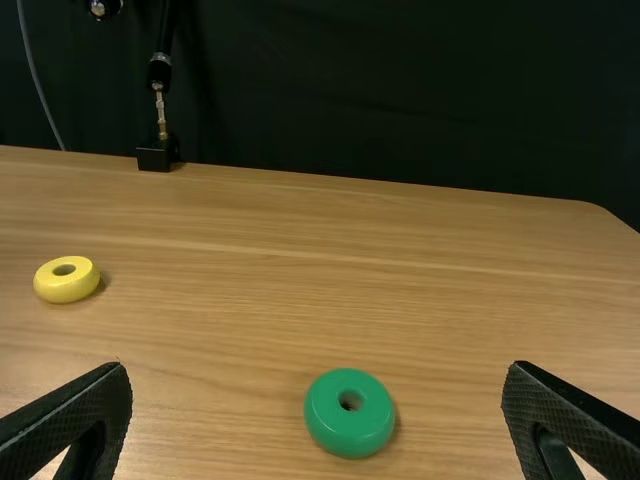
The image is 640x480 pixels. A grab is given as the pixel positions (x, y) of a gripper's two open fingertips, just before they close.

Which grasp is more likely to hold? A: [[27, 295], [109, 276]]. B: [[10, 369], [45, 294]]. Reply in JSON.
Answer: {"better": "A", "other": "finger_hits_object"}

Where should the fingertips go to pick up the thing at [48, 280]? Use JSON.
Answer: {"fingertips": [[21, 298], [113, 273]]}

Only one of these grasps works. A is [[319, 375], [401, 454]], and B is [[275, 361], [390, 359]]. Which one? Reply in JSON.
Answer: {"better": "A", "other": "misses"}

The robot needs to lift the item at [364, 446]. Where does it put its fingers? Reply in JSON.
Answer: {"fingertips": [[289, 401], [407, 436]]}

